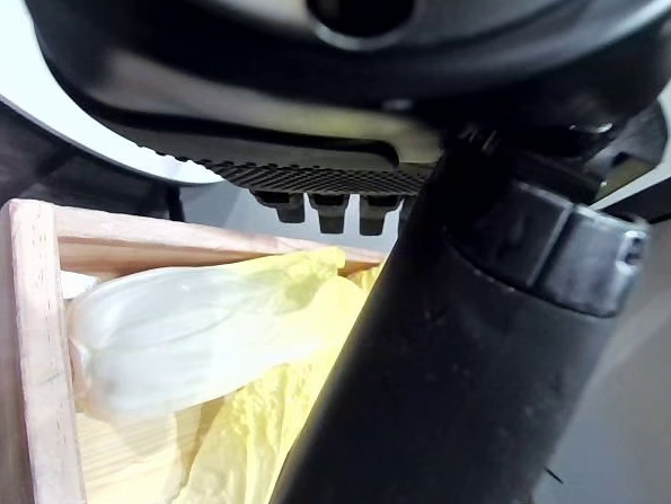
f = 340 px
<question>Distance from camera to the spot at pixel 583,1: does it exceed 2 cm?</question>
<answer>yes</answer>
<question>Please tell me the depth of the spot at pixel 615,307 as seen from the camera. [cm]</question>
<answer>About 4.5 cm from the camera.</answer>
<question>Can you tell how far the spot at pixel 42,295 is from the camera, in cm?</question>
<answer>The spot at pixel 42,295 sits about 15.2 cm away.</answer>
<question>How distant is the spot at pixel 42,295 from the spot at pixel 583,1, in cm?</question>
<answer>19.6 cm or so.</answer>
